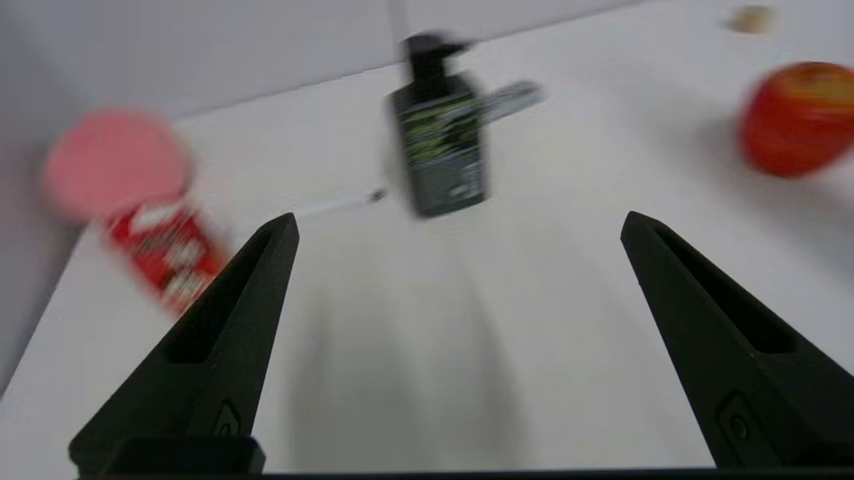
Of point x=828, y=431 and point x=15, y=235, point x=828, y=431 is higher.
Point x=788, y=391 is 16.9 centimeters above the tabletop.
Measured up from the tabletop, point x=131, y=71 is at 7.2 centimeters.
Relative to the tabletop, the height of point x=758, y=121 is 4.2 centimeters.
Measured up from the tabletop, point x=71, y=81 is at 7.9 centimeters.
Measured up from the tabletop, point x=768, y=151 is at 2.5 centimeters.
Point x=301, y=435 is 0.0 centimeters above the tabletop.
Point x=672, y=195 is 0.0 centimeters above the tabletop.
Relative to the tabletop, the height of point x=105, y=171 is 5.7 centimeters.
